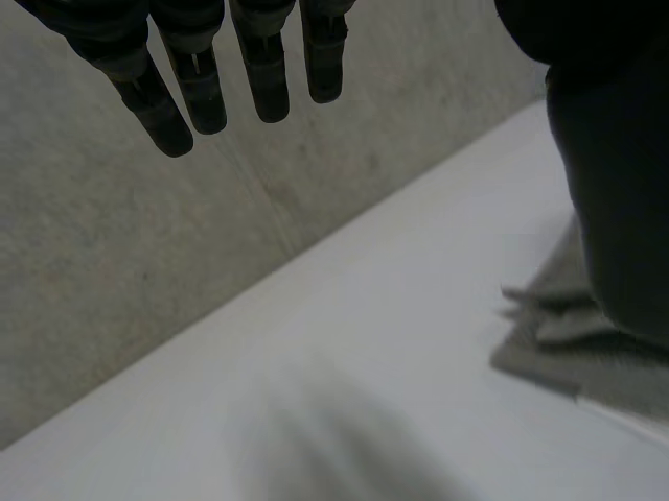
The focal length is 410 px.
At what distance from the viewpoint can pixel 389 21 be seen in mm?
717

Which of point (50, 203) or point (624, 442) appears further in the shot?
point (50, 203)

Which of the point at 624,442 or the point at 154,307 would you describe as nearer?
the point at 624,442

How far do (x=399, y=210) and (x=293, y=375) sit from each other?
36.8 cm

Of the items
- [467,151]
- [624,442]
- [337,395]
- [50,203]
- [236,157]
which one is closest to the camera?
[624,442]

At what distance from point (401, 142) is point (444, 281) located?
1.398 ft

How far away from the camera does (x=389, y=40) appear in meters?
0.722

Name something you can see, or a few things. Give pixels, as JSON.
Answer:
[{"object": "towel", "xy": [564, 344]}]

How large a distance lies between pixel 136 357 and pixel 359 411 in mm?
428

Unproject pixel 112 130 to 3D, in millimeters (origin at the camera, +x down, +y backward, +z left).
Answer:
(-165, -546, 299)

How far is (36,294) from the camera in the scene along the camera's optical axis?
53.0cm

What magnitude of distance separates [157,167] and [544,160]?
544 mm

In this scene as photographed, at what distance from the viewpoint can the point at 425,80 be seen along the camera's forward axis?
2.525 feet

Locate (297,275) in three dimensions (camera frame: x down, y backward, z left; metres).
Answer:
(0.031, -0.607, 0.056)

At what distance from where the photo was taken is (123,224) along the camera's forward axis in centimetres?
56.6

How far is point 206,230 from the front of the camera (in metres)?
0.619

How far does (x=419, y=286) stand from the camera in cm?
42.0

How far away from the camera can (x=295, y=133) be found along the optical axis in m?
0.664
